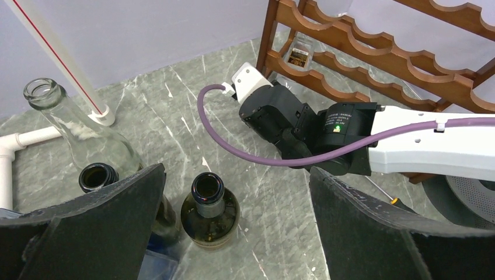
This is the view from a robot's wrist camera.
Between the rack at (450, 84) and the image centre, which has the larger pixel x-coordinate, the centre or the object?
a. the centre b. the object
b.
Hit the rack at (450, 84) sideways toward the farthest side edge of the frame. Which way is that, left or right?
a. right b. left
b.
